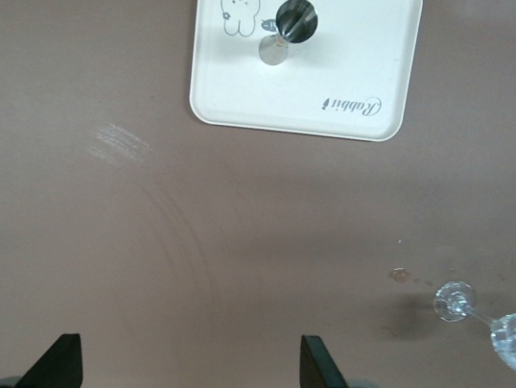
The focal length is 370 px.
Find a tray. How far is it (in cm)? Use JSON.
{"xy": [355, 68], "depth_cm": 52.5}
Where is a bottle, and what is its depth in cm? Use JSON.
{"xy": [294, 20], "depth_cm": 40.2}
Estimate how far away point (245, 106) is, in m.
0.52
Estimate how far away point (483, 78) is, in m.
0.54
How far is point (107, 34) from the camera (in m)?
0.50
